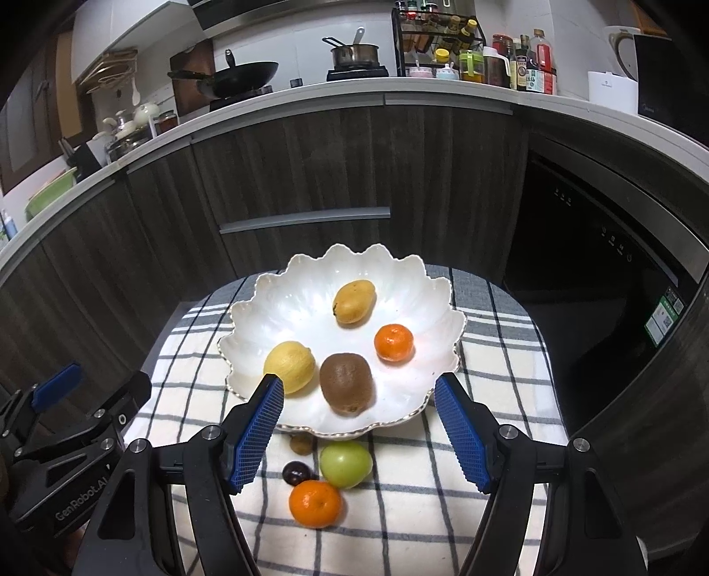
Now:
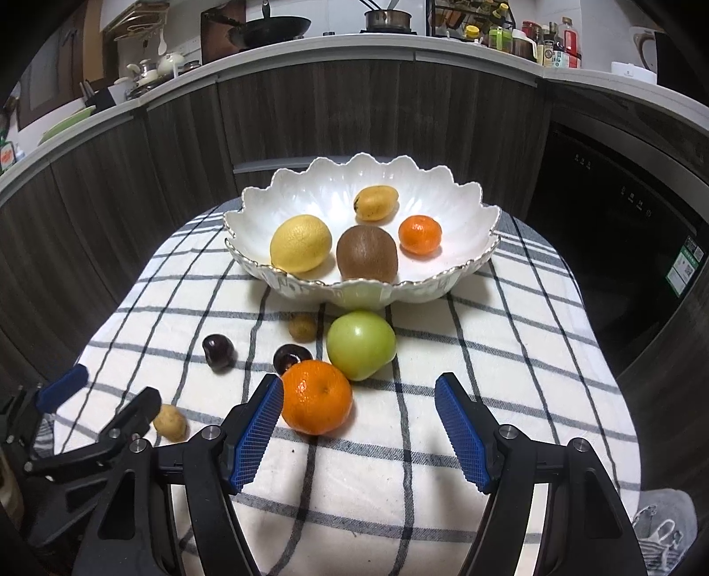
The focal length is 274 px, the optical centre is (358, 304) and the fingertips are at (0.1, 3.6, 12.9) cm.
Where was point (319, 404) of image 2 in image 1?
[318, 513]
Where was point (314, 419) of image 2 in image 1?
[316, 522]
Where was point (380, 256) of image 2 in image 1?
[357, 387]
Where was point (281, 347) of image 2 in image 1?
[287, 465]
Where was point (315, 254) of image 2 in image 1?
[302, 380]
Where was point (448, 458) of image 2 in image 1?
[415, 535]
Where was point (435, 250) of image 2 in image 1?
[408, 354]
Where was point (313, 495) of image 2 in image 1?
[322, 563]
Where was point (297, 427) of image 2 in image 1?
[306, 525]
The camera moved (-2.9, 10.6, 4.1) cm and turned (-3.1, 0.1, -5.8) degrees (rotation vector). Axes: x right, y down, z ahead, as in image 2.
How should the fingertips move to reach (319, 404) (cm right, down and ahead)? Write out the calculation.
In image 1: (318, 513)
Lens distortion: too large to triangulate
Depth: about 14.7 cm
Right of the camera: about -2.2 cm
Down from the camera: about 5.6 cm
From the fingertips = (right, down, depth) - fingertips = (-2.2, 5.6, 14.7) - (0.1, 3.6, 12.9) = (-2.3, 2.0, 1.8) cm
Between the fingers? no
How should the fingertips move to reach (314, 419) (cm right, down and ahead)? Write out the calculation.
In image 1: (316, 522)
Lens distortion: too large to triangulate
Depth: about 14.5 cm
Right of the camera: about -2.5 cm
Down from the camera: about 6.5 cm
From the fingertips = (right, down, depth) - fingertips = (-2.5, 6.5, 14.5) - (0.1, 3.6, 12.9) = (-2.6, 2.9, 1.6) cm
Between the fingers? no
